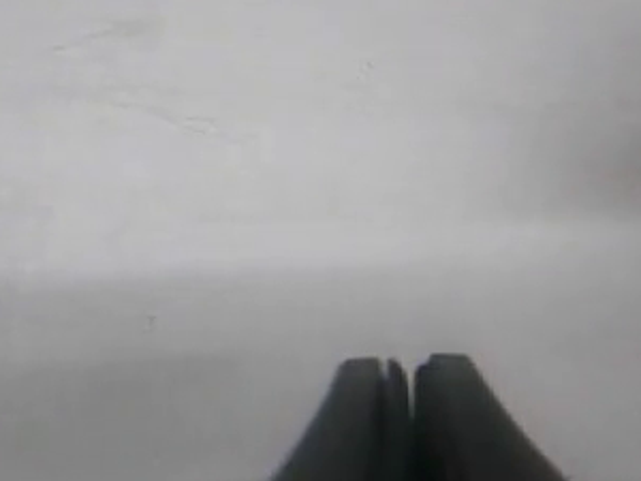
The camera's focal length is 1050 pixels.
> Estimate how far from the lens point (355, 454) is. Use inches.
It's 3.7 inches away.
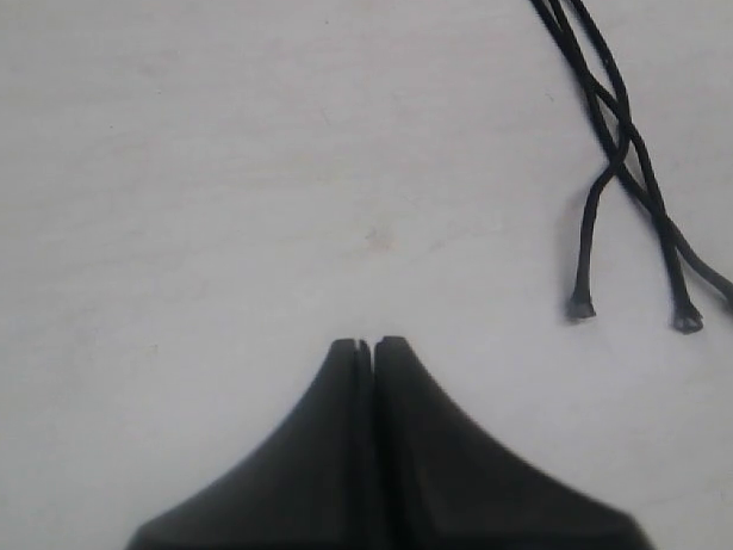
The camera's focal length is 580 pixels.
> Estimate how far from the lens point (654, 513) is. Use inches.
It's 12.8 inches away.
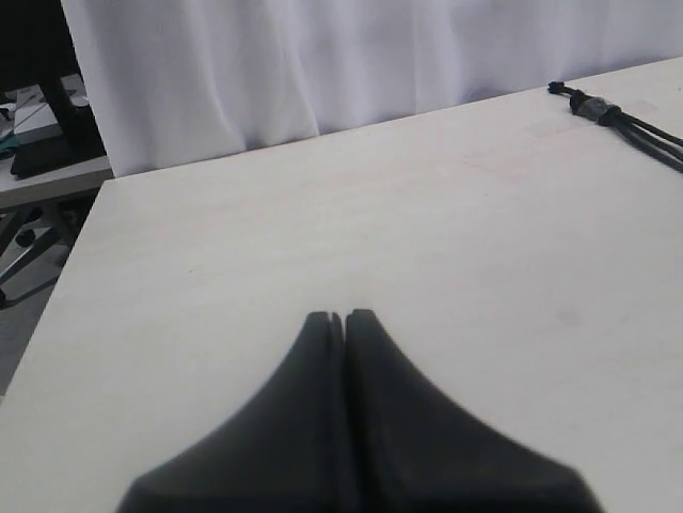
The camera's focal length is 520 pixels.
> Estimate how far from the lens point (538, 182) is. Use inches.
It's 19.8 inches away.
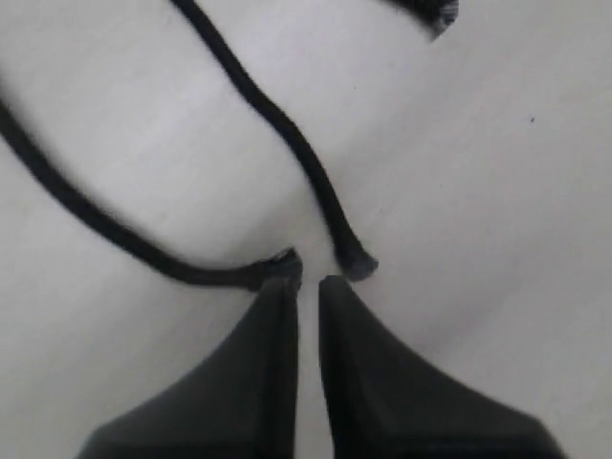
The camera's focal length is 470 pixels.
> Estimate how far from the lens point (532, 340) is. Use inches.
It's 8.1 inches away.
